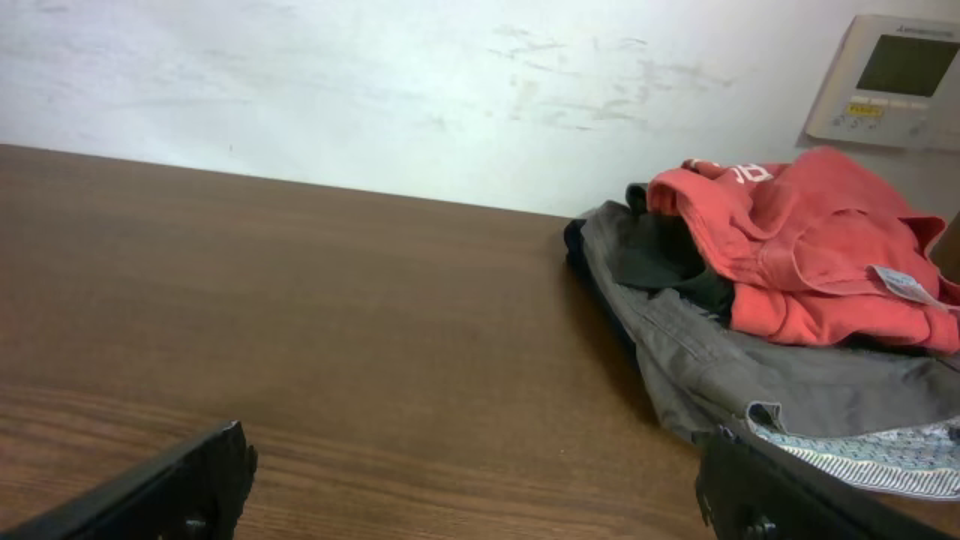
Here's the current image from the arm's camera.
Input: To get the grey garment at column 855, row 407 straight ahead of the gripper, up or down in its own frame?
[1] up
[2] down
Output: 2
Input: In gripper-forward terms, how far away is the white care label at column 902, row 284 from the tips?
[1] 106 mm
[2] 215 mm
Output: 2
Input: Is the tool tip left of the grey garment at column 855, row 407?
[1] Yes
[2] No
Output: 1
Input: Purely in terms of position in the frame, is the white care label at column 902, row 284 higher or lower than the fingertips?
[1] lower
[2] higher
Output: 2
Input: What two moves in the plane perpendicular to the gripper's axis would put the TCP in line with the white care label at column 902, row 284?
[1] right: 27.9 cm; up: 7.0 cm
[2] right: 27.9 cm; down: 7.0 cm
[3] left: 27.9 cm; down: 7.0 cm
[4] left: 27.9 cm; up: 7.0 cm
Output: 2
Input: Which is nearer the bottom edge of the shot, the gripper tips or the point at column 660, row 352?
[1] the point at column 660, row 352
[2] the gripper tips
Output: 2
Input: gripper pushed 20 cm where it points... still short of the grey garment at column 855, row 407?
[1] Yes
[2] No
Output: 2
